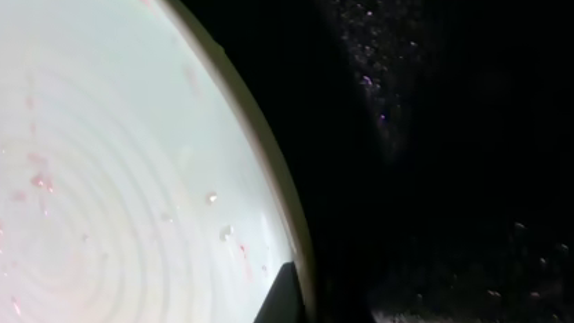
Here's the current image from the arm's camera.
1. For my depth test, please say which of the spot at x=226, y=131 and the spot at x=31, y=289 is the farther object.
the spot at x=31, y=289
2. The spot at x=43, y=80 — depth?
12.1 centimetres
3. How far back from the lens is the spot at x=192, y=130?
10.4 centimetres
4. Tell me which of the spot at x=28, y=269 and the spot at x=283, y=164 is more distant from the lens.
the spot at x=28, y=269
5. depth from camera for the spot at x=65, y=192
13.0 centimetres
